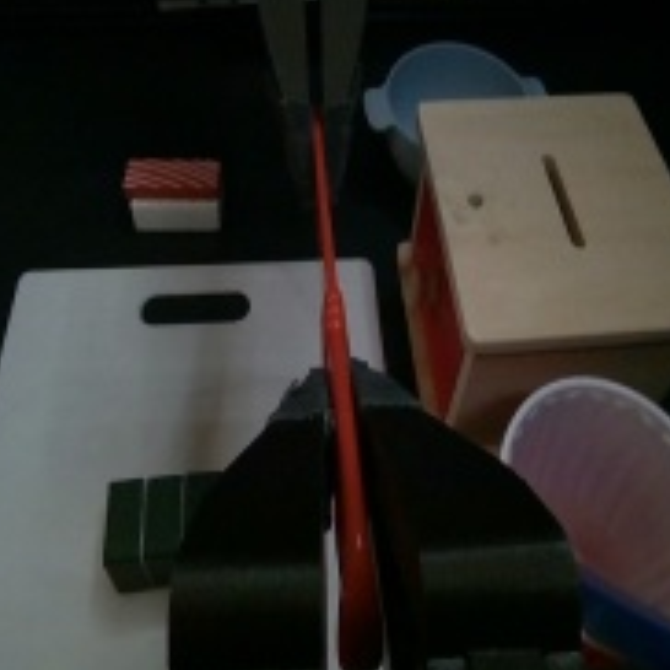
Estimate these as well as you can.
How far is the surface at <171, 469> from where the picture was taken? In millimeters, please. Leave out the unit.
365
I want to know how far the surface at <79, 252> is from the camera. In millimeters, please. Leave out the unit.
445
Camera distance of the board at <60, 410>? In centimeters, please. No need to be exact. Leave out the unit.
38
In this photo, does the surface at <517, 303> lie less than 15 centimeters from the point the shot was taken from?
no
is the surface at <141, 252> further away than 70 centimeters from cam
no
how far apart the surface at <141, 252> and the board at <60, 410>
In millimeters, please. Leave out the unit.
116
